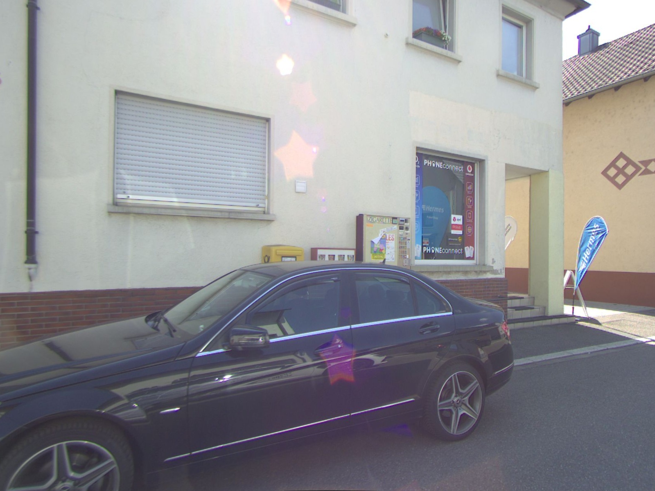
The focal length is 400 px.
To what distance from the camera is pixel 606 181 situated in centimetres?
1248

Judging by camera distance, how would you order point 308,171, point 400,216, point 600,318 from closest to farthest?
1. point 308,171
2. point 400,216
3. point 600,318

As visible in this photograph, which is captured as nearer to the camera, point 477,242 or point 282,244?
point 282,244

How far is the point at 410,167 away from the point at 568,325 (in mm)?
4553

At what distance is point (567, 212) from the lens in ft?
44.2

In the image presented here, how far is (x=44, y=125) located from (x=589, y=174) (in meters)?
14.3

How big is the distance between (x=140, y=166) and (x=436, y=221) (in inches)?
215

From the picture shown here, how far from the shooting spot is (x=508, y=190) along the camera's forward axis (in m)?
15.4

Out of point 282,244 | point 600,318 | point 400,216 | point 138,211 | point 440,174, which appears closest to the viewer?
point 138,211

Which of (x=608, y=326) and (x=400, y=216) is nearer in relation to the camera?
(x=400, y=216)

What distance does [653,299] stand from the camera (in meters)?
11.4

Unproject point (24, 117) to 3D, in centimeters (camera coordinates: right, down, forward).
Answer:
(-330, -134, 445)

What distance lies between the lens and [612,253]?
40.4ft

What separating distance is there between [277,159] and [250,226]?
1.03 metres

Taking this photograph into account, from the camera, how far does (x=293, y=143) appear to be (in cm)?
601

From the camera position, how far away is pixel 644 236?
1160 cm

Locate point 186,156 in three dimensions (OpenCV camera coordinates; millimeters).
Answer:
(-1854, -1123, 5356)

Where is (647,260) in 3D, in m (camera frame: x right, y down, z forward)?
(9.24, 0.43, 11.54)

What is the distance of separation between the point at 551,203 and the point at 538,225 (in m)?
0.58

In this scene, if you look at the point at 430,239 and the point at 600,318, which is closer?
the point at 430,239

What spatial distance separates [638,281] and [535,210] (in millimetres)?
5376

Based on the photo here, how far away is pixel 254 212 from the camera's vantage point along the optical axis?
5645 millimetres

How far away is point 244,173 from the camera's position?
5.74 m
